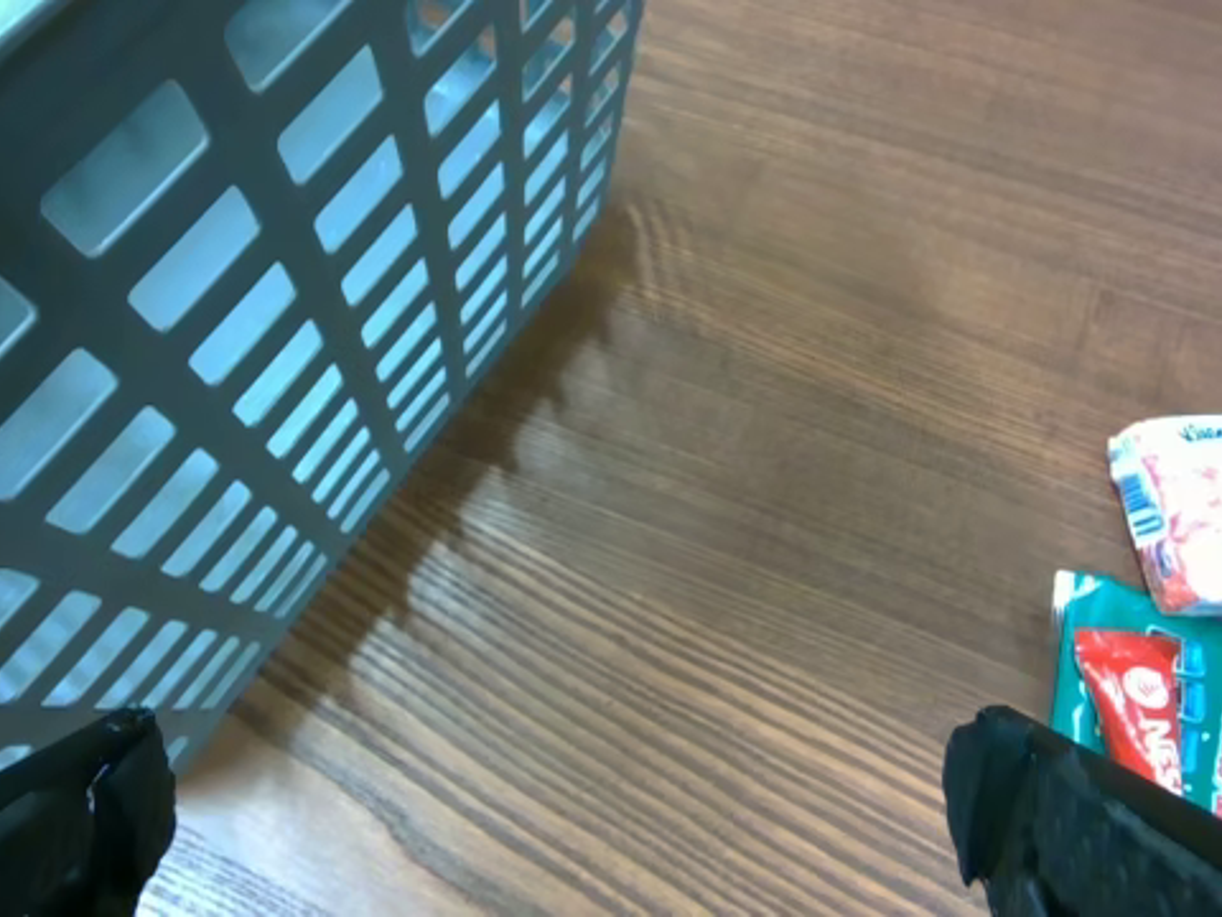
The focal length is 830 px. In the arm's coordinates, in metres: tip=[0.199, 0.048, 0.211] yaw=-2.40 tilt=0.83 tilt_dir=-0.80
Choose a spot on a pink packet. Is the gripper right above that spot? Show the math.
Pink packet: pixel (1215, 510)
Going straight down, the gripper lands at: (589, 777)
Gap right in the image ≈ 0.236 m
Gap up in the image ≈ 0.095 m
Image right, in the arm's axes = (cos(yaw), sin(yaw)) = (cos(-2.40), sin(-2.40)) = (-0.737, -0.675)
Image up, in the arm's axes = (-sin(yaw), cos(yaw)) = (0.675, -0.737)
Move = gap right × image right + gap up × image up = 0.236 × (-0.737, -0.675) + 0.095 × (0.675, -0.737) = (-0.110, -0.229) m
Goal = tip + move = (0.199, 0.048) + (-0.110, -0.229) = (0.089, -0.181) m
Length of the move = √((-0.110)² + (-0.229)²) = 0.254 m
Lined up (within 0.02 m)? 0.254 ≥ 0.02, so no
